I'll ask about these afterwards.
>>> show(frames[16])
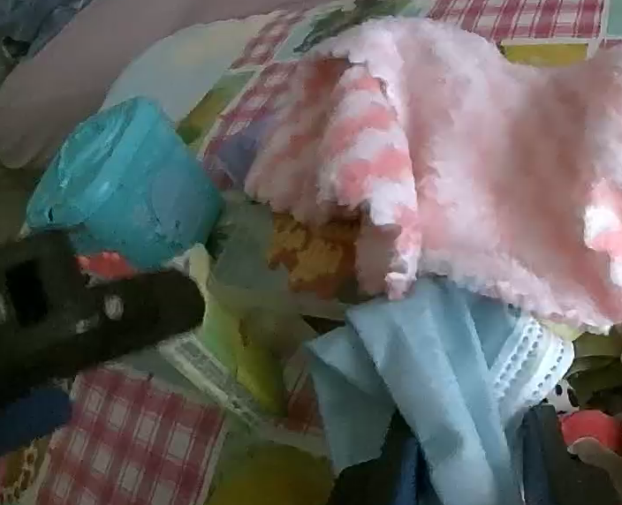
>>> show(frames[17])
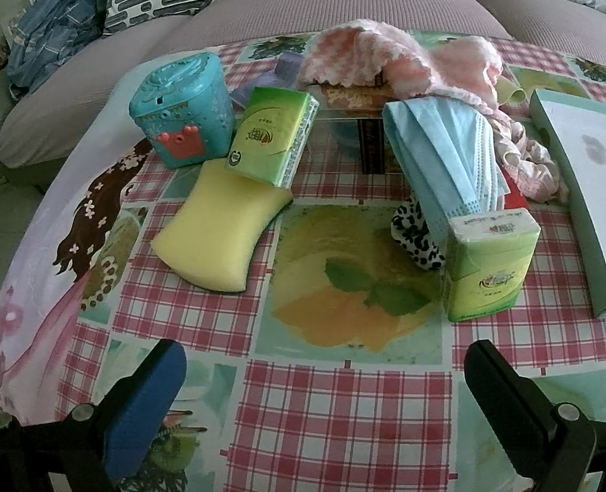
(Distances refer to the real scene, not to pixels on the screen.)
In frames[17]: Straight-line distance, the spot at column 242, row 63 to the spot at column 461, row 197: 35.8cm.
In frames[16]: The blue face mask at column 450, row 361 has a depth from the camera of 11.2cm.
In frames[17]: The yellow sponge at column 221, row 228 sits 20.1cm from the camera.
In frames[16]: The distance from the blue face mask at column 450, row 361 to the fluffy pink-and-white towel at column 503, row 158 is 5.7cm.
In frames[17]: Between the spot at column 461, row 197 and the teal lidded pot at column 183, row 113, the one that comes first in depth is the spot at column 461, row 197.
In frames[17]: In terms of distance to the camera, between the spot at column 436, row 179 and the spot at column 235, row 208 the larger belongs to the spot at column 235, row 208.
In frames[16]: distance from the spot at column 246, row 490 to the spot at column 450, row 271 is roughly 13.8cm
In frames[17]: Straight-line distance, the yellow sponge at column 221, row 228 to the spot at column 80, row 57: 95.3cm.
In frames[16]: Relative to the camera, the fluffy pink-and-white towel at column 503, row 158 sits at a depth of 13.5cm.
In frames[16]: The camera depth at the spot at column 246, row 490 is 20.7cm.
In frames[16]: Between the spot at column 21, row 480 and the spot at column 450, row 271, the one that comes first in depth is the spot at column 450, row 271.
